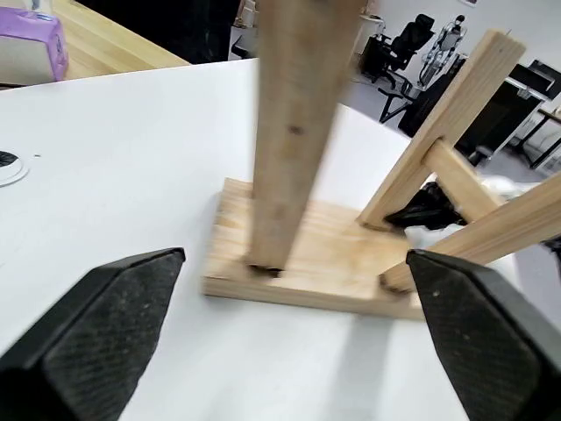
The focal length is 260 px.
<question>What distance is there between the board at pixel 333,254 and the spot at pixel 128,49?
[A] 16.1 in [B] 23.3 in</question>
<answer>B</answer>
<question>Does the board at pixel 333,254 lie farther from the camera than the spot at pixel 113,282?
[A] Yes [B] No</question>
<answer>A</answer>
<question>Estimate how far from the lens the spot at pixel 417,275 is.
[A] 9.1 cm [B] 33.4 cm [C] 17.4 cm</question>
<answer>A</answer>
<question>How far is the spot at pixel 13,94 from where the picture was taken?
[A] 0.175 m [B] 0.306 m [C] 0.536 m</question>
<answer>B</answer>
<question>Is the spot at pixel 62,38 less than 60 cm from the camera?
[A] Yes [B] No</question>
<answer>A</answer>
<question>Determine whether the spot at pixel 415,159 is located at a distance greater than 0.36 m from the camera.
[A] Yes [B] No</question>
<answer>B</answer>
